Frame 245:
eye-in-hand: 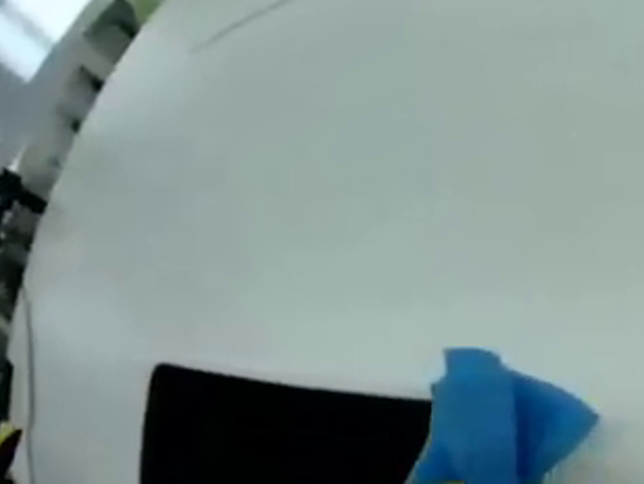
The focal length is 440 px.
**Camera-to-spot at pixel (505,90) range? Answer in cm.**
~20.3 centimetres

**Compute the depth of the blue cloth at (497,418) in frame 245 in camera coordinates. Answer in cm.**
~9.6 centimetres

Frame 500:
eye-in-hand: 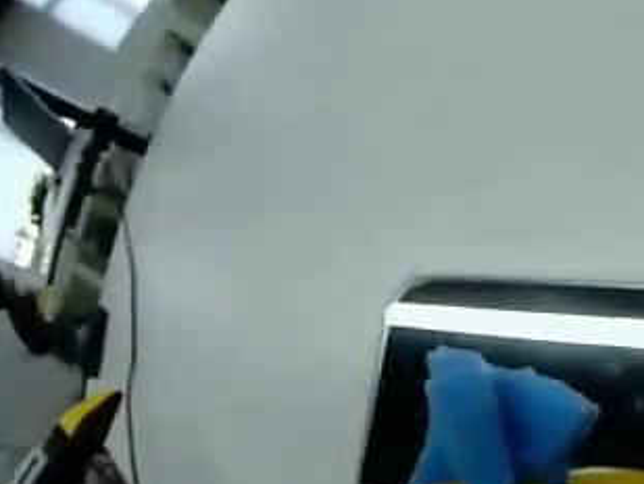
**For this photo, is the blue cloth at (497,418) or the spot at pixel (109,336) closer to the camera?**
the blue cloth at (497,418)

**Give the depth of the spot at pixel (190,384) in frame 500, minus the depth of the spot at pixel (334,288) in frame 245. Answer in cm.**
9.6 centimetres

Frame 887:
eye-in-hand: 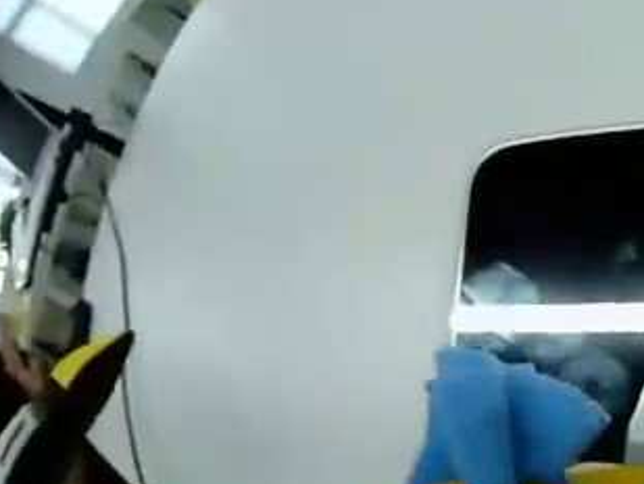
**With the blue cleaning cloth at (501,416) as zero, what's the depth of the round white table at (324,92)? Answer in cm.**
~17.9 centimetres

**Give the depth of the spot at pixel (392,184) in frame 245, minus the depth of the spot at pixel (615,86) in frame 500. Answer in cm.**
8.1 centimetres

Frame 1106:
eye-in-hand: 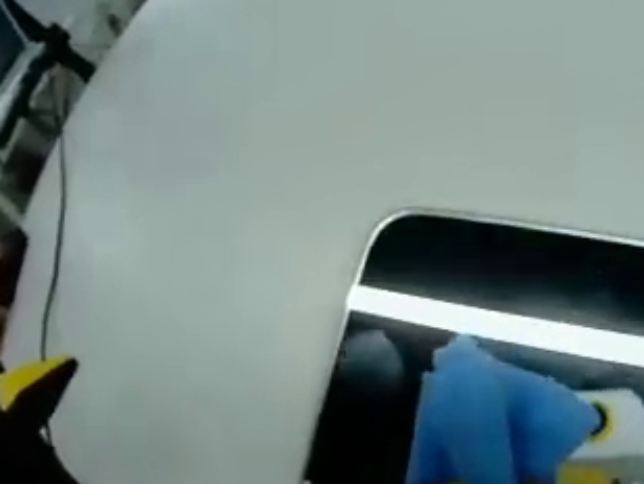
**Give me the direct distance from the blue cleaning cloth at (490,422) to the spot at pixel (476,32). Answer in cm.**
~19.5 centimetres

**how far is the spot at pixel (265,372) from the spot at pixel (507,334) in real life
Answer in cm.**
~10.8 centimetres

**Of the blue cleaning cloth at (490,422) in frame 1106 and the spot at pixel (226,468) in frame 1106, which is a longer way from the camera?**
the spot at pixel (226,468) in frame 1106

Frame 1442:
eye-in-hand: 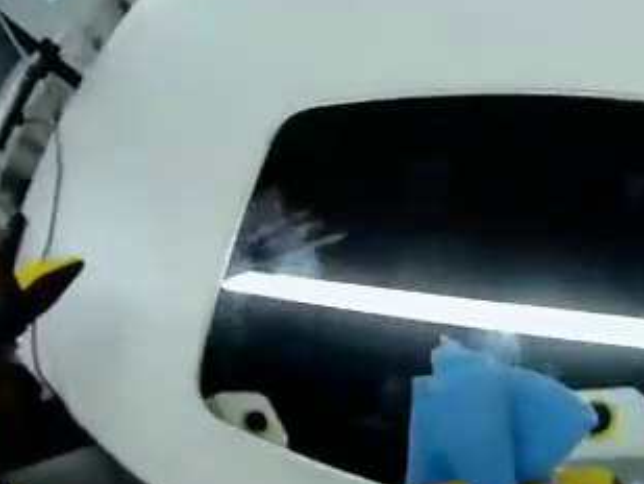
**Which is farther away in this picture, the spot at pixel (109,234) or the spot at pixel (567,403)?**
the spot at pixel (109,234)

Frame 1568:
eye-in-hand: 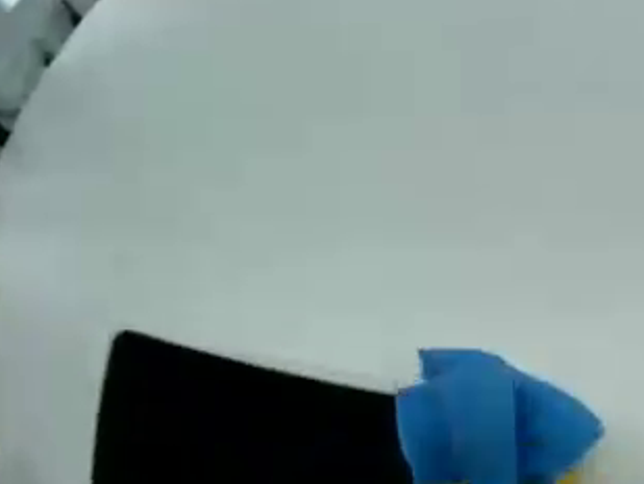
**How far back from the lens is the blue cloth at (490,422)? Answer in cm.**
~9.8 centimetres

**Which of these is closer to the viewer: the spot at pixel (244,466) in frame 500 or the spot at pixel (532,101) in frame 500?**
the spot at pixel (532,101) in frame 500

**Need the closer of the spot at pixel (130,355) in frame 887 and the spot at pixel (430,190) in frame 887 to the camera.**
the spot at pixel (430,190) in frame 887

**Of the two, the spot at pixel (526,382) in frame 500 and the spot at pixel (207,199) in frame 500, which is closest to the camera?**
the spot at pixel (526,382) in frame 500

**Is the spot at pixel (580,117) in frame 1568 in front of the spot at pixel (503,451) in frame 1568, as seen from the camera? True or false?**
false

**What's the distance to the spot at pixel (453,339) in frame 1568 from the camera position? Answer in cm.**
~14.5 centimetres

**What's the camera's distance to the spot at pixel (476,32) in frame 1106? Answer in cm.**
~20.5 centimetres

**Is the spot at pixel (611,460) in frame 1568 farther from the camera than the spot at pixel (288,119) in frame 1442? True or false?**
false

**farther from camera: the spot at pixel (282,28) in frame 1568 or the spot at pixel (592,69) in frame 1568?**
the spot at pixel (282,28) in frame 1568

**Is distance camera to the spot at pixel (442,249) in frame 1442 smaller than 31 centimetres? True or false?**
true

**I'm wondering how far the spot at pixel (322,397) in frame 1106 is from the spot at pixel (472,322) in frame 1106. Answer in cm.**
~6.8 centimetres

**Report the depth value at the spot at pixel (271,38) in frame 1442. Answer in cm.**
~31.1 centimetres

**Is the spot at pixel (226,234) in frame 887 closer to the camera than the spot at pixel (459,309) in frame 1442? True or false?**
false

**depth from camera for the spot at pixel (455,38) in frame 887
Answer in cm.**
~21.2 centimetres

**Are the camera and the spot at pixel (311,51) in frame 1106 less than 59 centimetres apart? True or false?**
true

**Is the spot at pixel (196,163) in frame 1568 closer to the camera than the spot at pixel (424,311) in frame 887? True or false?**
false

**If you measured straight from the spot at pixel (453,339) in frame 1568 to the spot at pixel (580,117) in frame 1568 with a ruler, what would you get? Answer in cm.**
~10.8 centimetres

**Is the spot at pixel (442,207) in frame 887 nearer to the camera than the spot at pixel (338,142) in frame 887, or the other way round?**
the spot at pixel (442,207) in frame 887

